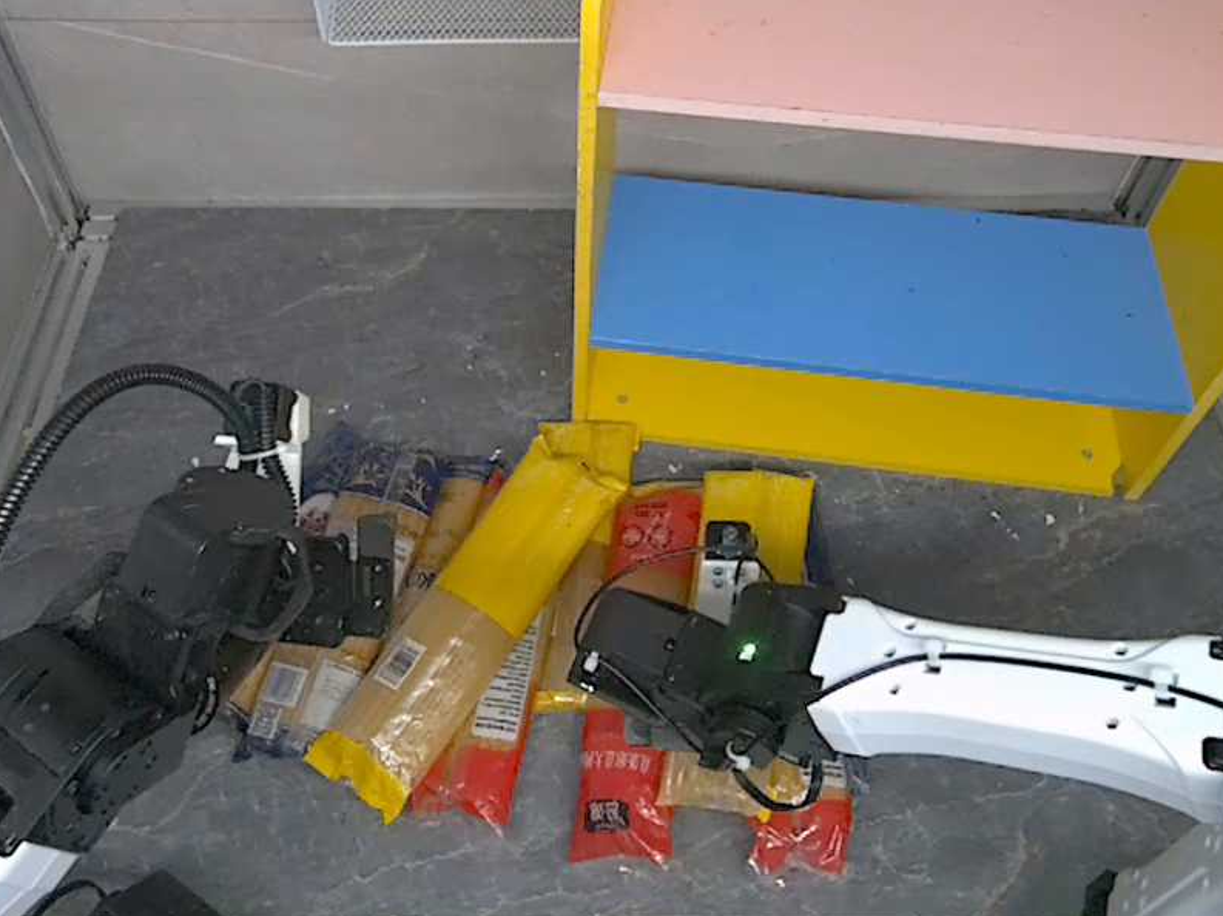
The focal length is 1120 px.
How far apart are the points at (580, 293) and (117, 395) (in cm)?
45.9
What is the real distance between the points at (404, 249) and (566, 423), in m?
0.296
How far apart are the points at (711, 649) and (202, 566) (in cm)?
29.0
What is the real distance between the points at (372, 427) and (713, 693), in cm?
55.2
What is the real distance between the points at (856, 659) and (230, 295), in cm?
80.4
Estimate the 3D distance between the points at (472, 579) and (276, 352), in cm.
35.2
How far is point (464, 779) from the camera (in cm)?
80.7
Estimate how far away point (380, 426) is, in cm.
105.5
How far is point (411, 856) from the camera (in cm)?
81.5
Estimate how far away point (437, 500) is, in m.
0.967
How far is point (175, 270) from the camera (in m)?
1.181
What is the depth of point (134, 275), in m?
1.176
